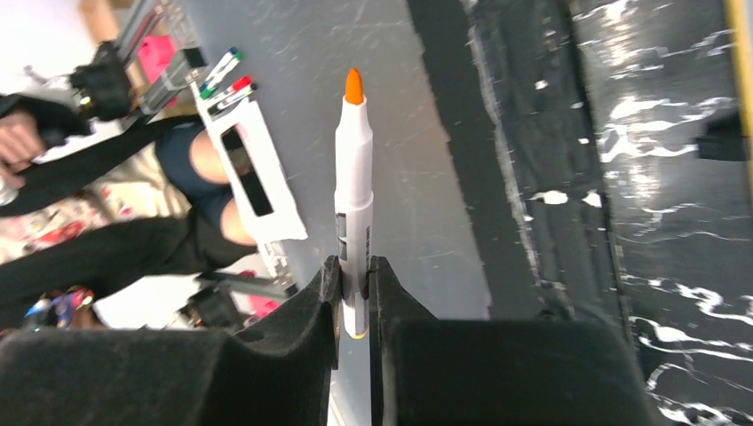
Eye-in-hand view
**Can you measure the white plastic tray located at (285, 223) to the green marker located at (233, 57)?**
~0.253 m

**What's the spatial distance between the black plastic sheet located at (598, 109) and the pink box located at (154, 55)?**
It comes to 0.713 m.

